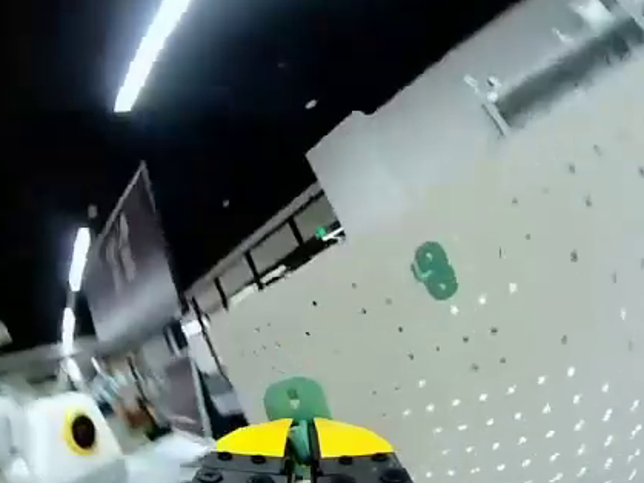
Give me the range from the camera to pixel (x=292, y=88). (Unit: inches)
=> 95.6 in.
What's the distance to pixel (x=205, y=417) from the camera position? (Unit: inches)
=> 25.0 in.
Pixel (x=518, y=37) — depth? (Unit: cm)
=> 195.0 cm.
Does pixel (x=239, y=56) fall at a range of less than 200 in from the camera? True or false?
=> True.
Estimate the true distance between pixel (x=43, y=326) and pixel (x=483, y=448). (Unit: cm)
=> 587.8 cm.
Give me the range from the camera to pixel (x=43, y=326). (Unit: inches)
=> 145.0 in.
